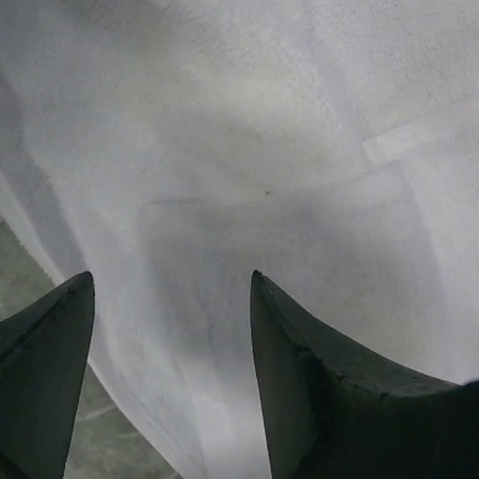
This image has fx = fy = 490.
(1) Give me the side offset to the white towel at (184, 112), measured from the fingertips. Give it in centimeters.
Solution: right 0.4
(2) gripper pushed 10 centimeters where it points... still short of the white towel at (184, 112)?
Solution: No
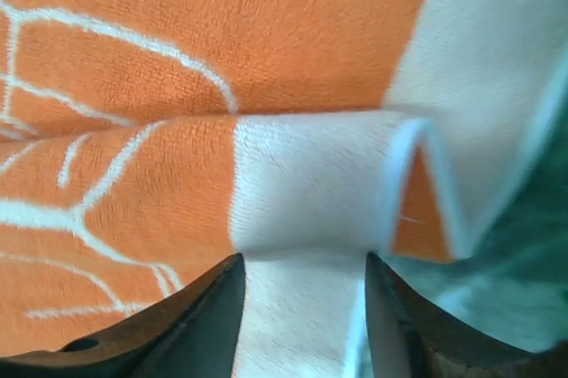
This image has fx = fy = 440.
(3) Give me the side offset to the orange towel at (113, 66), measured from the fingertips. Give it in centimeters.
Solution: left 6.8
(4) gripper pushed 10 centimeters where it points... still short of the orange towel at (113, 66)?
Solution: No
